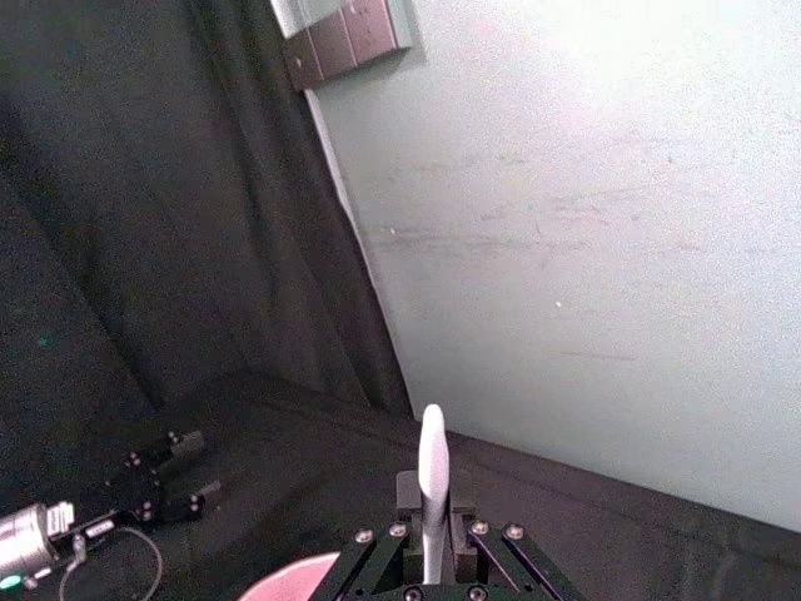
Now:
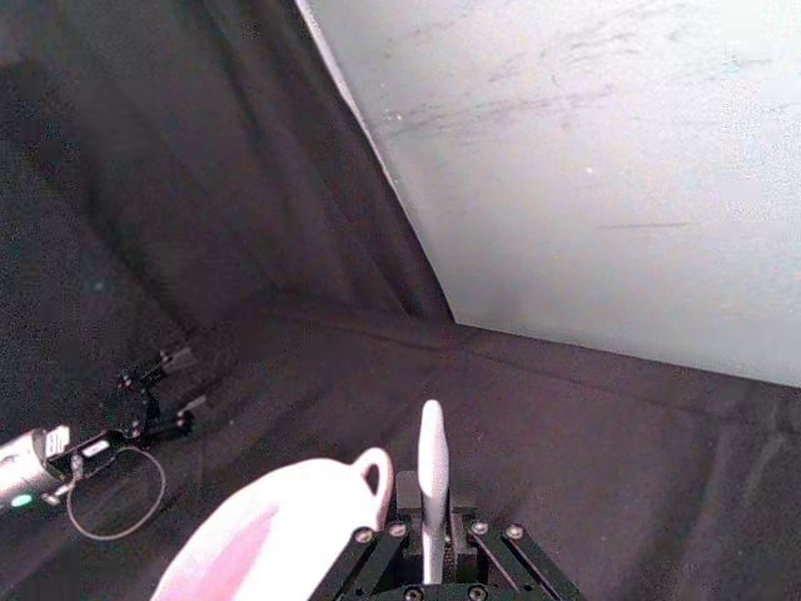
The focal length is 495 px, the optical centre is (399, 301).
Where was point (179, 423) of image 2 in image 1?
[193, 508]
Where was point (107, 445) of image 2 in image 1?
[111, 526]
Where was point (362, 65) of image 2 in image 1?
[366, 183]
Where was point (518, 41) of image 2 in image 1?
[512, 194]
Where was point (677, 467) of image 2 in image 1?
[656, 577]
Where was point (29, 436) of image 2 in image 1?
[33, 510]
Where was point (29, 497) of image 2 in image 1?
[18, 579]
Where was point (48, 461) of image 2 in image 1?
[49, 540]
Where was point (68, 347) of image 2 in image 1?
[28, 410]
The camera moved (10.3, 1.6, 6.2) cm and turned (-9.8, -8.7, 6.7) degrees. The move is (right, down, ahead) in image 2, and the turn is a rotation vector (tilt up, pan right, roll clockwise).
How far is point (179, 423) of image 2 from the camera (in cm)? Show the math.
Same point in image 1: (193, 508)
Lens distortion: small
Without the rotation = (193, 508) rotated by (9.8, 8.7, -6.7) degrees = (303, 423)
Disparity in x = 303 - 179 = 124 px
Pixels from centre = 303 - 399 = -96 px
Depth = (focal length × move right - pixels from centre × move ahead) / disparity = (495 × 10.3 - (-96) × 6.2) / 124 = (5098.5 - (-595.2)) / 124 = 5693.7 / 124 = 45.9 cm
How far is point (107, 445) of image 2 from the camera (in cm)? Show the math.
Same point in image 1: (111, 526)
Lens distortion: small
Without the rotation = (111, 526) rotated by (9.8, 8.7, -6.7) degrees = (237, 443)
Disparity in x = 237 - 107 = 130 px
Pixels from centre = 237 - 399 = -162 px
Depth = (focal length × move right - pixels from centre × move ahead) / disparity = (495 × 10.3 - (-162) × 6.2) / 130 = (5098.5 - (-1004.4)) / 130 = 6102.9 / 130 = 46.9 cm
